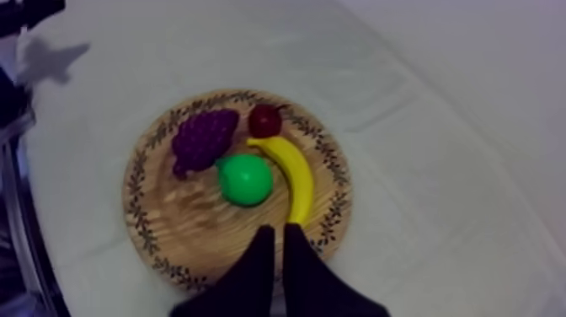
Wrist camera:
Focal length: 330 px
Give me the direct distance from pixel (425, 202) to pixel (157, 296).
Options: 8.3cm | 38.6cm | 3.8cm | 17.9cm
38.6cm
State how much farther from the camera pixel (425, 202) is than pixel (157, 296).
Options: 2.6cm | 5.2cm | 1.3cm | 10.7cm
10.7cm
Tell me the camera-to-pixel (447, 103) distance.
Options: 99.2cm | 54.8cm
54.8cm
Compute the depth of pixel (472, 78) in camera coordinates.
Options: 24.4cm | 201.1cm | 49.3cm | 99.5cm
49.3cm
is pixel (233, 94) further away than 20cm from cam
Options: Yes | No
Yes
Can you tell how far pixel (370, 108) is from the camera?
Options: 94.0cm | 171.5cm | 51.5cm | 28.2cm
51.5cm
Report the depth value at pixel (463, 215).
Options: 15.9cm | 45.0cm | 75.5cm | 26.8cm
45.0cm
